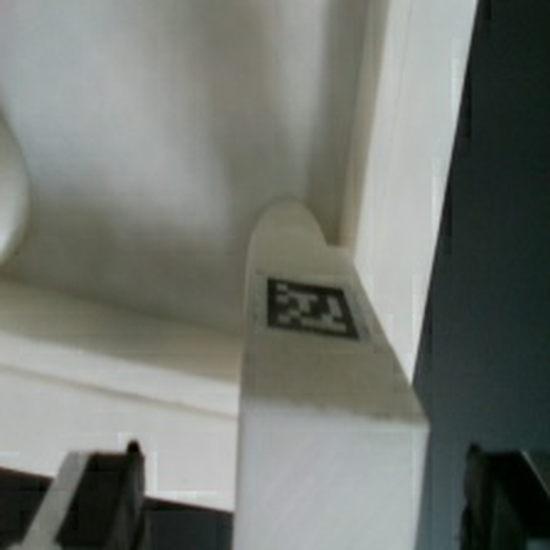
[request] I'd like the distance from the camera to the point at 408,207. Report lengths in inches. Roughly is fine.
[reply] 5 in
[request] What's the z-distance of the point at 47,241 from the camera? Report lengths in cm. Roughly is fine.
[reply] 15 cm
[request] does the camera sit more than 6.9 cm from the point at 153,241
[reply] yes
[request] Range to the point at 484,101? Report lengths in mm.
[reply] 155 mm
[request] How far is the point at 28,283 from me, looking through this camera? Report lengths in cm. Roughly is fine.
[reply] 15 cm
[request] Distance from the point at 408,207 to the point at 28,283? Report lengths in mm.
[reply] 143 mm
